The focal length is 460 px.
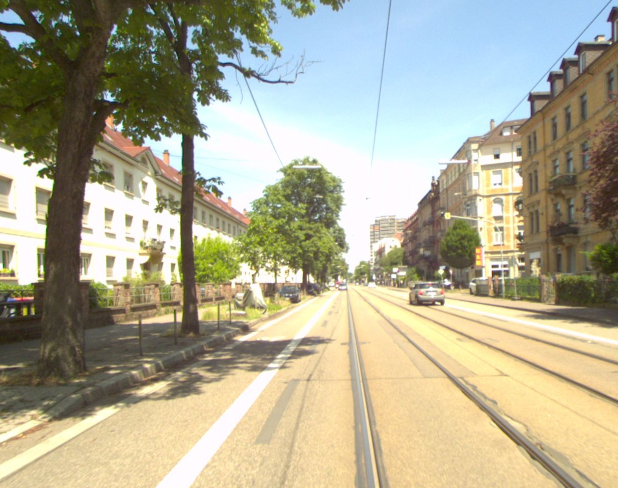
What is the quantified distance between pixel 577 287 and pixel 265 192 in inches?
794

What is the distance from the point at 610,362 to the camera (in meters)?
8.16

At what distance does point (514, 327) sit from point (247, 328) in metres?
9.41

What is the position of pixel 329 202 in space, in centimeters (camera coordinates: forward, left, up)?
(4992, -250, 418)

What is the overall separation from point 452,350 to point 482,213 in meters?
55.2

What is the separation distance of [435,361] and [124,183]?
1124 inches

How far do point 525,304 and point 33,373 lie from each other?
24.8 meters

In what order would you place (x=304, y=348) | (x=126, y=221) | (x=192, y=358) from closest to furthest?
1. (x=192, y=358)
2. (x=304, y=348)
3. (x=126, y=221)

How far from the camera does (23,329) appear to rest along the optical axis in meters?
13.1

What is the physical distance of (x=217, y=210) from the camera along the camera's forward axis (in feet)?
180

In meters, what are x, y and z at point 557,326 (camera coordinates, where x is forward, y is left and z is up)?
(14.85, -8.43, -2.79)

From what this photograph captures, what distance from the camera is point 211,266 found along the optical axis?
40.2m

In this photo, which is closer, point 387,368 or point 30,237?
point 387,368

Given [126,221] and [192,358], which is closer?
[192,358]

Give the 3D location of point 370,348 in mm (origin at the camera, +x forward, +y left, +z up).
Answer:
(11265, -1589, -2618)

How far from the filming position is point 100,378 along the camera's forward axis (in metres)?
8.21

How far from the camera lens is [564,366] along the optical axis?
8.10 m

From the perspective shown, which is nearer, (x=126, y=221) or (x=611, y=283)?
(x=611, y=283)

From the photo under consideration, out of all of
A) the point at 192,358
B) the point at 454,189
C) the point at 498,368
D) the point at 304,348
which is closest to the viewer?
the point at 498,368

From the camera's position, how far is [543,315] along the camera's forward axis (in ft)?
64.2

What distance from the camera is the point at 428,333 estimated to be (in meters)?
14.0

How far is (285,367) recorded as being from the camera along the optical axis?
935 centimetres

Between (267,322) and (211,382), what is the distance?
12376mm
